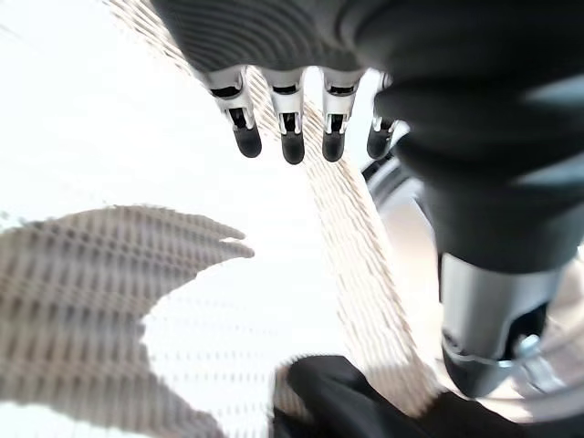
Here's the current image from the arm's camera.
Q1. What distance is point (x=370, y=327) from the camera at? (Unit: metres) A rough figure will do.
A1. 0.26 m

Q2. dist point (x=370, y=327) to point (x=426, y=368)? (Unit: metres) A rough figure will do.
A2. 0.05 m

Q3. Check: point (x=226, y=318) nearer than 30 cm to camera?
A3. Yes

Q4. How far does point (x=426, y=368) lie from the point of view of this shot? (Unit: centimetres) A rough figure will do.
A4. 23 cm

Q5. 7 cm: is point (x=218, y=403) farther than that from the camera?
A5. Yes

